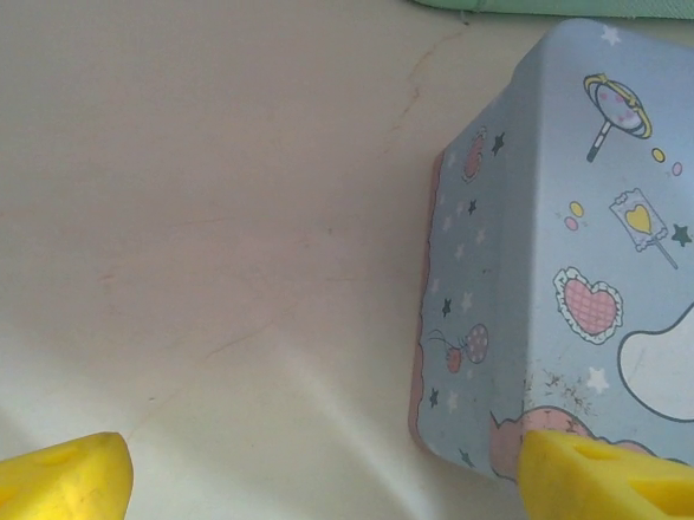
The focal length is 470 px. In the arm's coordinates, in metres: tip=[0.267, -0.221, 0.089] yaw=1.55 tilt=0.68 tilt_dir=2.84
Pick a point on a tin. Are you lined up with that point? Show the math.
Tin: pixel (552, 236)
Where the gripper would land if it went straight down: (278, 423)
Error right in the image: about 0.057 m
Error up in the image: about 0.048 m
Image right, in the arm's axes = (cos(yaw), sin(yaw)) = (cos(1.55), sin(1.55)) = (0.021, 1.000)
Image up, in the arm's axes = (-sin(yaw), cos(yaw)) = (-1.000, 0.021)
Move = error right * image right + error up * image up = 0.057 * (0.021, 1.000) + 0.048 * (-1.000, 0.021) = (-0.047, 0.058) m
New position = tip + move = (0.267, -0.221) + (-0.047, 0.058) = (0.220, -0.163) m
Distance to move = sqrt((-0.047)^2 + 0.058^2) = 0.075 m
Lined up (within 0.02 m)? 0.075 >= 0.02, so no
